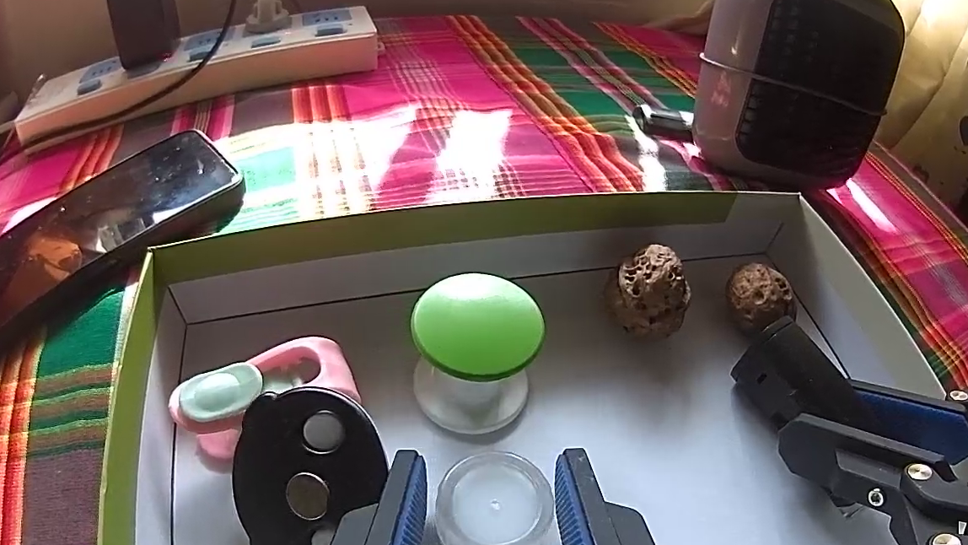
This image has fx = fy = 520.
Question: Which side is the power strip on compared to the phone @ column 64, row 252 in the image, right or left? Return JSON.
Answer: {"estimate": "right"}

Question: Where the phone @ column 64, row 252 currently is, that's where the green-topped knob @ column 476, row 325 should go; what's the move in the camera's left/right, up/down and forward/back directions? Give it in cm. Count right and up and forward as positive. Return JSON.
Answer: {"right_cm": -17.1, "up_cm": 3.1, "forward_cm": 3.1}

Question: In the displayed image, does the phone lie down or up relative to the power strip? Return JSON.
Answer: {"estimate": "down"}

